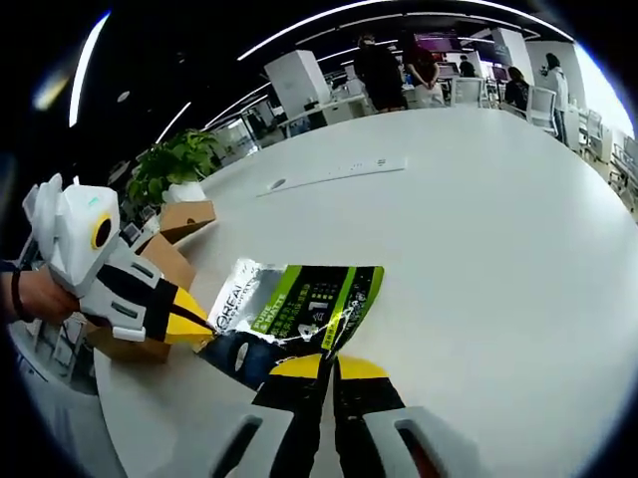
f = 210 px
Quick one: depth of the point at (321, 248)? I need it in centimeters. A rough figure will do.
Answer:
Somewhere near 21 cm.
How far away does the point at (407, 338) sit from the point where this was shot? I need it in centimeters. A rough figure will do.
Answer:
I'd say 12 cm.
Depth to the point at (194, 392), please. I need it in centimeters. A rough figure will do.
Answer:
That's 13 cm.
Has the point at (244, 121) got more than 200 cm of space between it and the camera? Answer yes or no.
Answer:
Yes.
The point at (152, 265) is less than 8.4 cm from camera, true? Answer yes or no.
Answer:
No.
